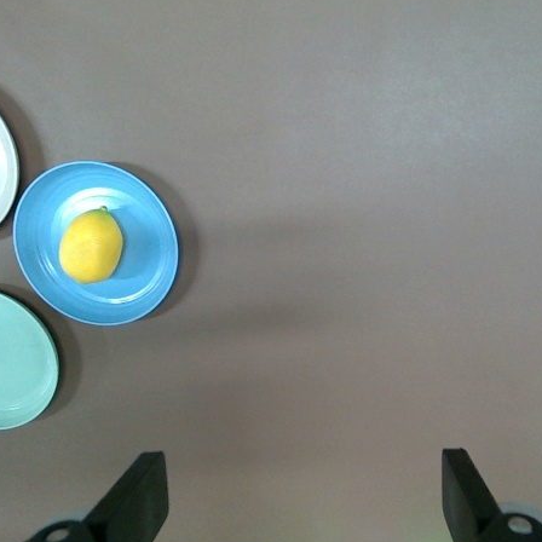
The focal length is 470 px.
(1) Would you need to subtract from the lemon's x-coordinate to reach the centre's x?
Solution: No.
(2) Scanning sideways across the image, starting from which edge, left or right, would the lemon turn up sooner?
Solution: Left.
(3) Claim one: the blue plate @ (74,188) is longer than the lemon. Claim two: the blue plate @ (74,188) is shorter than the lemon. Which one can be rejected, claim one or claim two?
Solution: Claim two.
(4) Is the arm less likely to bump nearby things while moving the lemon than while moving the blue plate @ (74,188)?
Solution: Yes.
